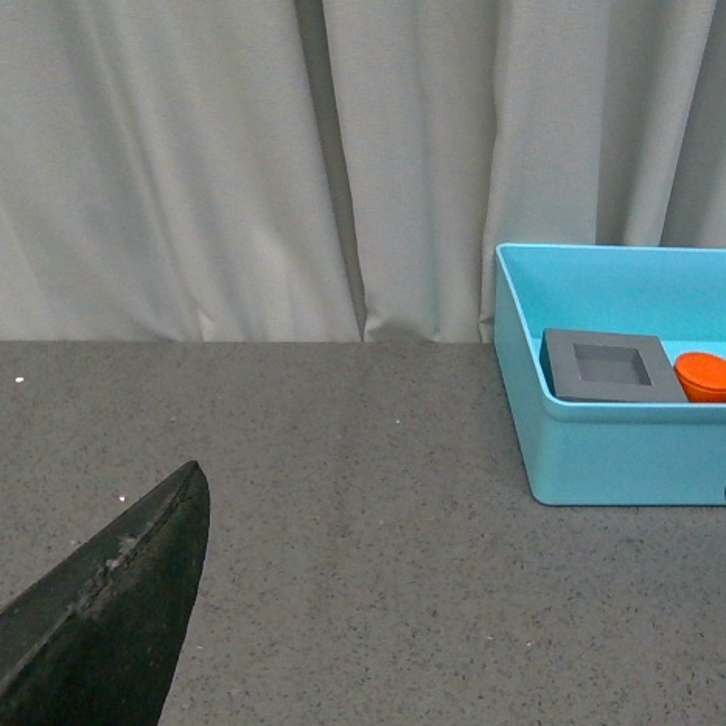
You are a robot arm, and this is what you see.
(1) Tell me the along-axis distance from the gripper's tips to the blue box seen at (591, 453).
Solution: Around 24.9 centimetres forward.
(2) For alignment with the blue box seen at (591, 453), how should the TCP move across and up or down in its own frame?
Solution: It's 11.7 centimetres to the right and 19.3 centimetres down in the gripper's frame.
